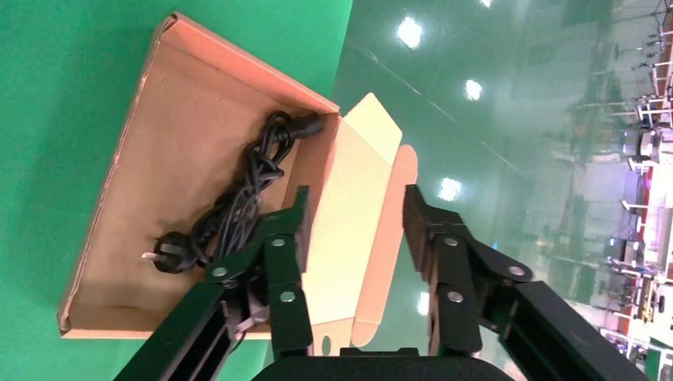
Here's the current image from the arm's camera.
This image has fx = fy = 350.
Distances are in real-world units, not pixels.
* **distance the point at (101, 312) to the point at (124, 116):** 158 mm
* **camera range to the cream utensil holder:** not visible
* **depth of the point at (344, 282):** 461 mm
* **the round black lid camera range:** not in frame
